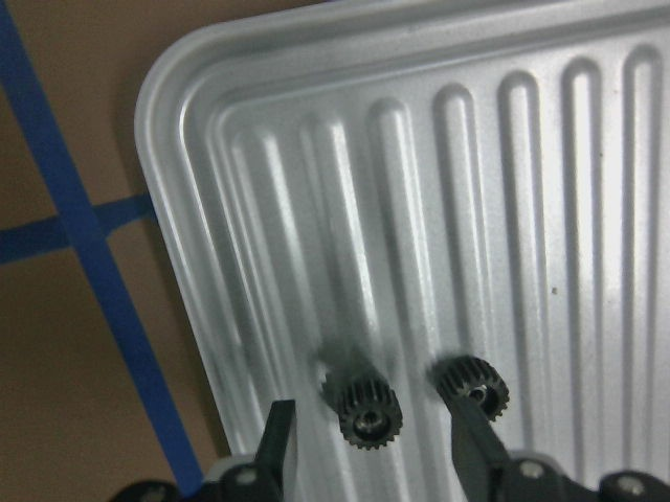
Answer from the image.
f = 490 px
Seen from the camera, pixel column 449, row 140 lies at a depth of 6 inches.
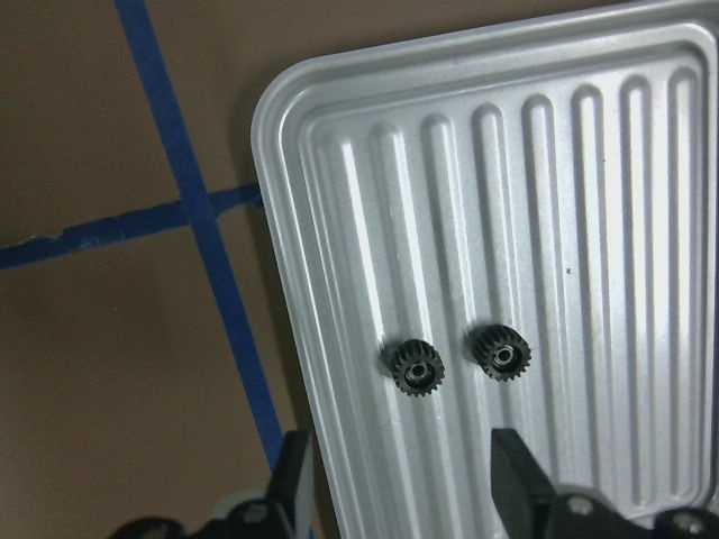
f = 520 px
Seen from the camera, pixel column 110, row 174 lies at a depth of 8 inches.
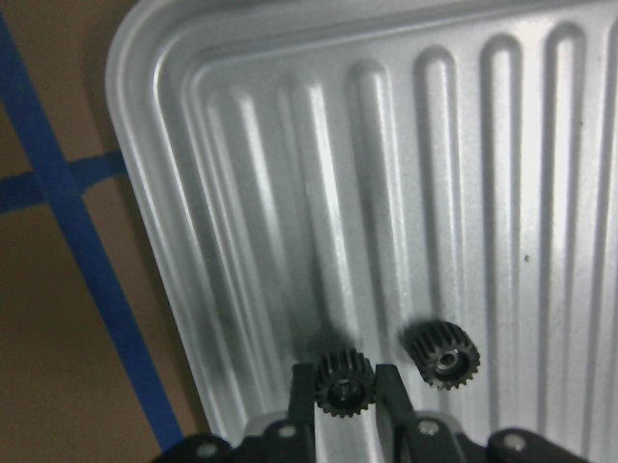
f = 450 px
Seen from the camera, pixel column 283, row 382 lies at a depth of 6 inches.
